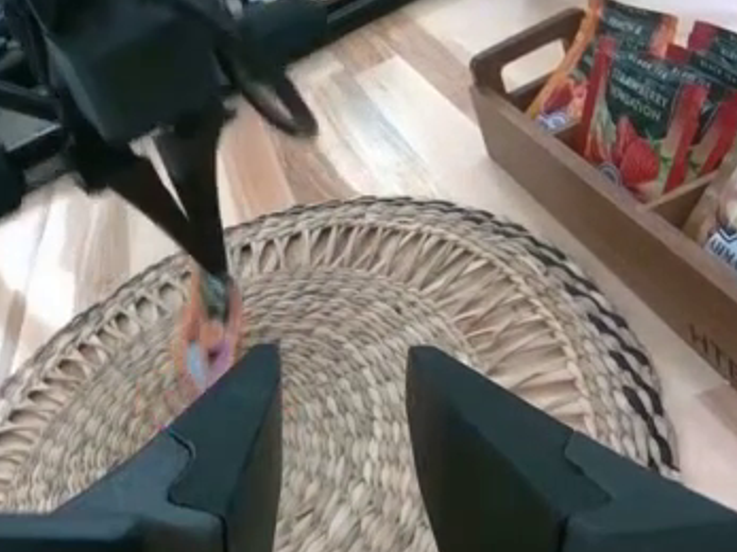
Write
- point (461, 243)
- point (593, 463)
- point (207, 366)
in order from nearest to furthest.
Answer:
1. point (593, 463)
2. point (207, 366)
3. point (461, 243)

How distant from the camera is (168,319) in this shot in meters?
0.410

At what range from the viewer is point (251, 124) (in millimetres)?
595

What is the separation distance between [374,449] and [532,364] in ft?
0.241

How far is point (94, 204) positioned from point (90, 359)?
219mm

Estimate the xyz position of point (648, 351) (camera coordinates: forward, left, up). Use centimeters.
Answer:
(28.5, -10.8, -2.9)

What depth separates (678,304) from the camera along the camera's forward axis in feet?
0.907

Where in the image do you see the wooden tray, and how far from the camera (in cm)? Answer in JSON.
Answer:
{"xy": [701, 323], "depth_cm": 26.4}

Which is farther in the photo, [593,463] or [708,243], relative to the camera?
[708,243]

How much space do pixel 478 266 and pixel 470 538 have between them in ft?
0.901

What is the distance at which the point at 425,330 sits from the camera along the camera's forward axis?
331 millimetres

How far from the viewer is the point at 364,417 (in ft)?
0.995

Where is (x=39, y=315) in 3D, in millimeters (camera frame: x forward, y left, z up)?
(467, 234, -28)

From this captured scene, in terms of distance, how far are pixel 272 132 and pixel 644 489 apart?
52.4cm

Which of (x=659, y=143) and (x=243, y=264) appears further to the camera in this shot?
(x=243, y=264)

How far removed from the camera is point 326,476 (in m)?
0.285

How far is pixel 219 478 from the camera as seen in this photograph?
0.064 metres

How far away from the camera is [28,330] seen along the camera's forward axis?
1.497 feet
